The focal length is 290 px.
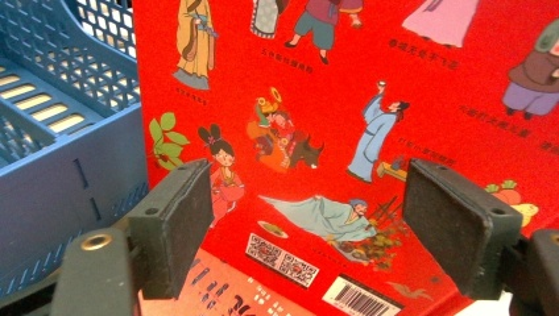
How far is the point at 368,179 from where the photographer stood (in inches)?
4.60

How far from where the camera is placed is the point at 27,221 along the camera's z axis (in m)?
0.149

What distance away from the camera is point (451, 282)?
11.0cm

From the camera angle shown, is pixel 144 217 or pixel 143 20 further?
pixel 143 20

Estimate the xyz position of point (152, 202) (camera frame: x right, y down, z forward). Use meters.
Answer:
(-0.031, 0.011, 0.070)

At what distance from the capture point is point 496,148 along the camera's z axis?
0.307 ft

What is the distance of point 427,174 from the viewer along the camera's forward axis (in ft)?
0.267

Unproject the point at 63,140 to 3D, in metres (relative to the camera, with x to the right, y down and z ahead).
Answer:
(-0.112, -0.009, 0.148)

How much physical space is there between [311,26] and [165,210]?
74mm

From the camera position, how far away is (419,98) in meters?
0.094

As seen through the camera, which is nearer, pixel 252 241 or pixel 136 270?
pixel 136 270

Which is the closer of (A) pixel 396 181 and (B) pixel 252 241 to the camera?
(A) pixel 396 181

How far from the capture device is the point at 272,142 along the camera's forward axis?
0.412 feet

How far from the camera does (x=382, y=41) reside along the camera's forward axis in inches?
3.55

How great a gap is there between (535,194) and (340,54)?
0.267ft

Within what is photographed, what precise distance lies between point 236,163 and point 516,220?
4.21 inches

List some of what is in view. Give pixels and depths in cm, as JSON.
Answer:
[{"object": "red book", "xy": [343, 132], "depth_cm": 11.1}]

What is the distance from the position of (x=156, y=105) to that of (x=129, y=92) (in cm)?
12.0
